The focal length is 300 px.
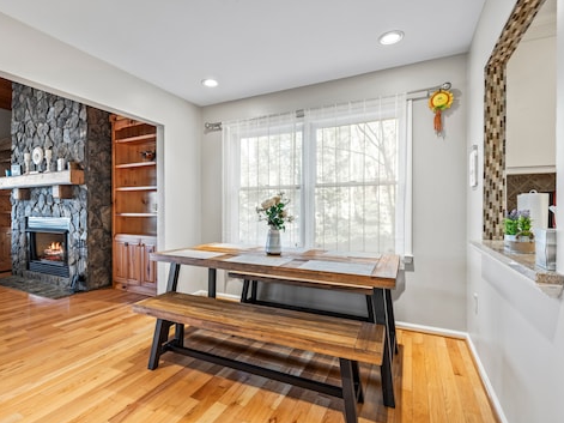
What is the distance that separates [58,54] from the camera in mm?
2254

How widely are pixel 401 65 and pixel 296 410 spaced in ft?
9.59

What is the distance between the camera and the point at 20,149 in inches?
179

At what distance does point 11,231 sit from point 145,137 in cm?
346

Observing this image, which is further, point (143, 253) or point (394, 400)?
point (143, 253)

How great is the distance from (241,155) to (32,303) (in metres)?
3.07

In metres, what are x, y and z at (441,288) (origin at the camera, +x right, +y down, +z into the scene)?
(1.39, 0.68, 2.74)

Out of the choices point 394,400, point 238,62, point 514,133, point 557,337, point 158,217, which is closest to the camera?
point 557,337

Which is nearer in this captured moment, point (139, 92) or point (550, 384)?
point (550, 384)

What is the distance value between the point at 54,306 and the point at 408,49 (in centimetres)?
453

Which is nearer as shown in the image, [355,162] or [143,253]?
[355,162]

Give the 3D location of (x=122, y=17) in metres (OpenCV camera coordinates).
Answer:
(-1.14, -1.38, 2.02)

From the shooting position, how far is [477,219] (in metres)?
2.22

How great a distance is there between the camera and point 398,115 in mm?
2820

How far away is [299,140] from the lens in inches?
127

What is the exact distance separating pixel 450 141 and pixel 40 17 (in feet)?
11.0

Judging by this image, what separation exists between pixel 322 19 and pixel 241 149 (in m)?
1.71

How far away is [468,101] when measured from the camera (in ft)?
8.36

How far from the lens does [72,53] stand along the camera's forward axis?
236 cm

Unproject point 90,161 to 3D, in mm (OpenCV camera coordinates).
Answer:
(-2666, -696, 3913)

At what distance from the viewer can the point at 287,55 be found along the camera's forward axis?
263 cm

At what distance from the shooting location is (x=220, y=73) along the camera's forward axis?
293cm

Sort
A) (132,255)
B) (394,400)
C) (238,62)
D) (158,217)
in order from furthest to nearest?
(132,255) → (158,217) → (238,62) → (394,400)
